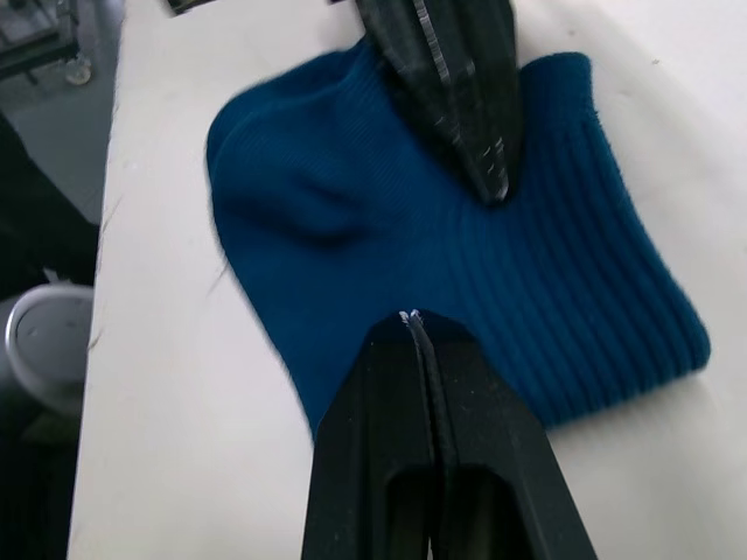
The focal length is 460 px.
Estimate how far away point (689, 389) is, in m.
0.09
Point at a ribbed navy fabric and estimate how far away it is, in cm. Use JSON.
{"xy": [346, 230], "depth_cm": 11.2}
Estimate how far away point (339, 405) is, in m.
0.07
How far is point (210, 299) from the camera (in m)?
0.12
